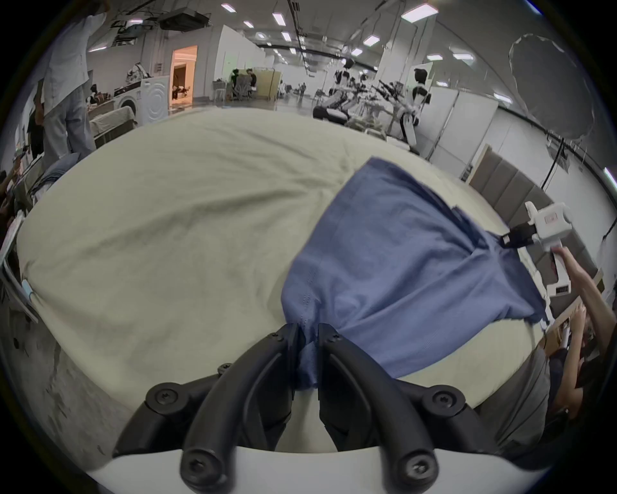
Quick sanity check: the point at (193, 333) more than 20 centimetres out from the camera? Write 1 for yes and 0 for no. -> 0
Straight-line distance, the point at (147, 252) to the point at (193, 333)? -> Approximately 0.114 metres.
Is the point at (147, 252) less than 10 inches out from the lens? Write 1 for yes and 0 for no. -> 1
